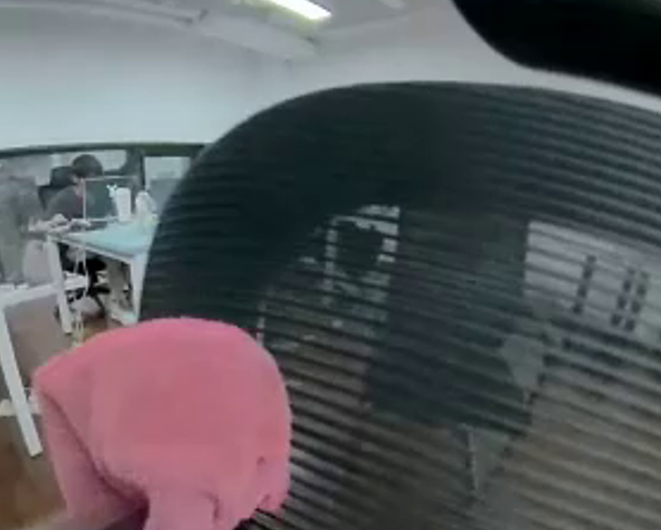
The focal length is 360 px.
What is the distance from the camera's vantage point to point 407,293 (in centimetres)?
10.1

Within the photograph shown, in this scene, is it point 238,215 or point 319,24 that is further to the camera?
point 319,24

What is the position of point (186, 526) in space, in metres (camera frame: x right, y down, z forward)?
(-0.029, 0.061, 0.065)

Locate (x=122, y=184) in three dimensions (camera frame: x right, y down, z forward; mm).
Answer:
(-1138, -514, 1828)

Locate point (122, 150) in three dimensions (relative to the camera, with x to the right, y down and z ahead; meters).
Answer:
(-1.986, -1.256, 3.215)

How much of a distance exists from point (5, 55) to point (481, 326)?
3655 millimetres

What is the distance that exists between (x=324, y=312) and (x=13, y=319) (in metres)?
3.057

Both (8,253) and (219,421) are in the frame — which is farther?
(8,253)

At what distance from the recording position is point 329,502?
0.089 metres

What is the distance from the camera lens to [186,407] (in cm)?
7.5

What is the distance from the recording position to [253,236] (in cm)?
11.1

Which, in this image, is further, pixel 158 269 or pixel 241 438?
pixel 158 269

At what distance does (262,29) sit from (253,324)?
13.989 feet

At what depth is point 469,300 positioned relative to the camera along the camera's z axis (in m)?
0.097

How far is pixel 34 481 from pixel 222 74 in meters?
4.349

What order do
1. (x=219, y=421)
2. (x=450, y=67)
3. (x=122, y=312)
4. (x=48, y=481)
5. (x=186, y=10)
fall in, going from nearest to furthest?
(x=219, y=421), (x=48, y=481), (x=122, y=312), (x=186, y=10), (x=450, y=67)

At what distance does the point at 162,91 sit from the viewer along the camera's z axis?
3.365 meters

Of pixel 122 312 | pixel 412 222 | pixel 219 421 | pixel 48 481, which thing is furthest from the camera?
pixel 122 312

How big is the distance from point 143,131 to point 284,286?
3.901m

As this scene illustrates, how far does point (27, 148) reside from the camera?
2327 millimetres

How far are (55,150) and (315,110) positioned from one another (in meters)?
3.611

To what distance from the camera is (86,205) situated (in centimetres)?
172.8

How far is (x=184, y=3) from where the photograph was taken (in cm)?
274.1
